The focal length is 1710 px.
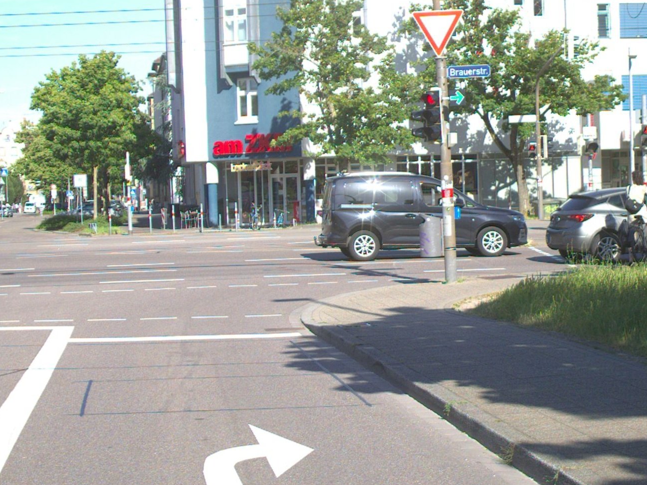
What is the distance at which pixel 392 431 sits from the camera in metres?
11.4

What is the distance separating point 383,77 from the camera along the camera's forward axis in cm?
7603

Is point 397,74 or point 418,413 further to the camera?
point 397,74

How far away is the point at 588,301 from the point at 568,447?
8225 millimetres

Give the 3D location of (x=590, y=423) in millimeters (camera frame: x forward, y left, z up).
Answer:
(10591, -1660, -1116)

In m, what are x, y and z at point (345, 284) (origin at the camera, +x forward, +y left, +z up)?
(28.49, -0.36, -0.71)

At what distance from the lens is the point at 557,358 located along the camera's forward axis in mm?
14428

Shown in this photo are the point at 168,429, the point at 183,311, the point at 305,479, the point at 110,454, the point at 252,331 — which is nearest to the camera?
the point at 305,479

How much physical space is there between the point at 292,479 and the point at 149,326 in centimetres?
1227

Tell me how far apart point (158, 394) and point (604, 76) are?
6644cm

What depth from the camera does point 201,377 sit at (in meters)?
15.3

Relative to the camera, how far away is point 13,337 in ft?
66.2

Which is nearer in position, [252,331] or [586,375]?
[586,375]

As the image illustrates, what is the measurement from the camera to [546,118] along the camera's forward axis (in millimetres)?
63959

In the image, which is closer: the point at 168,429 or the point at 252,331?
the point at 168,429

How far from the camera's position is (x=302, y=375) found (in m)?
15.3

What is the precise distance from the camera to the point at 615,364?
13663 millimetres

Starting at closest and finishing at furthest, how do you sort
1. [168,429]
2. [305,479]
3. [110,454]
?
[305,479] → [110,454] → [168,429]

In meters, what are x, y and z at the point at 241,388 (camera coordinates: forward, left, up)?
(14.35, 0.69, -1.22)

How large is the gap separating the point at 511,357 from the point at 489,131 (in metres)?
63.6

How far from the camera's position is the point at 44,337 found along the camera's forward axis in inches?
784

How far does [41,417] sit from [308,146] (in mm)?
62647

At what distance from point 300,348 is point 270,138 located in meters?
58.1
